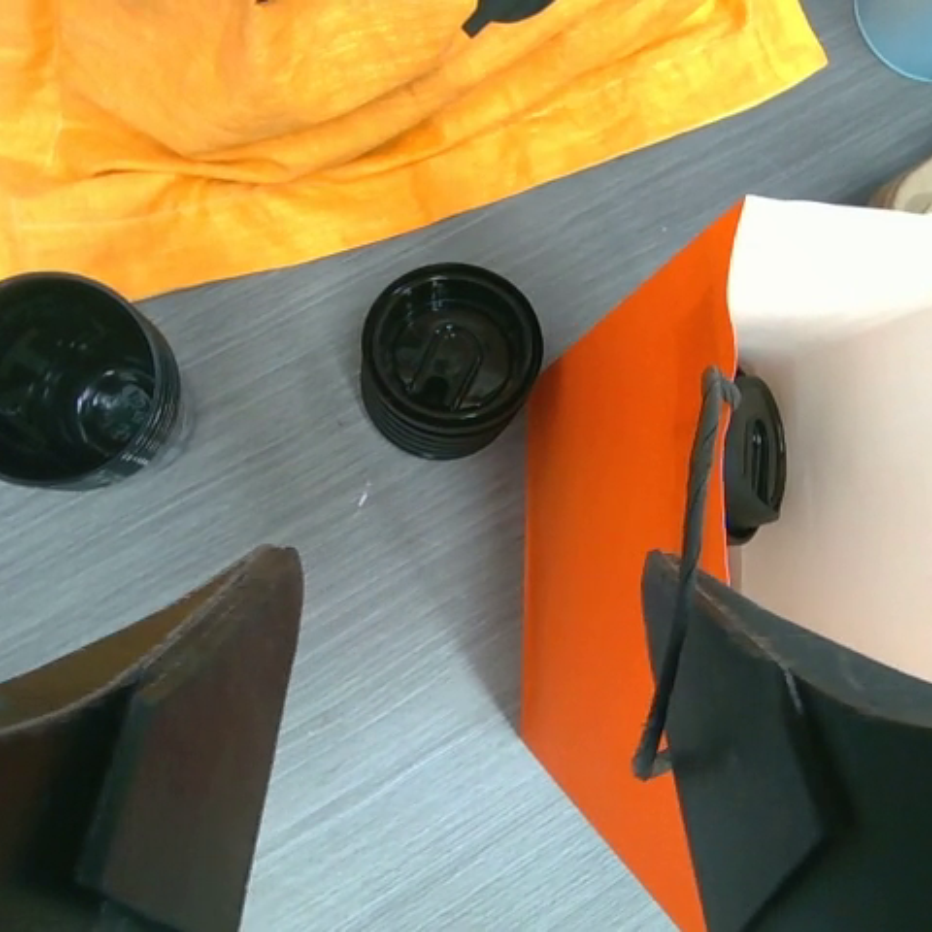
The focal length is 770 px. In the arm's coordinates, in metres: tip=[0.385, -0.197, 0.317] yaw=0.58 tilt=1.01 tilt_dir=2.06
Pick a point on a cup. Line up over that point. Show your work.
Cup: pixel (55, 387)
Going straight down, the gripper lands at: (404, 566)
Offset right in the picture ≈ -0.174 m
Offset up in the picture ≈ 0.088 m
Picture right, in the arm's axes = (cos(yaw), sin(yaw)) = (cos(0.58), sin(0.58)) = (0.836, 0.548)
Picture up, in the arm's axes = (-sin(yaw), cos(yaw)) = (-0.548, 0.836)
Move = offset right · picture right + offset up · picture up = -0.174 · (0.836, 0.548) + 0.088 · (-0.548, 0.836) = (-0.194, -0.022) m
Target = tip + move = (0.385, -0.197) + (-0.194, -0.022) = (0.191, -0.219) m
Length of the move = √((-0.194)² + (-0.022)²) = 0.195 m
Lined up already (within 0.02 m)? 0.195 ≥ 0.02, so no
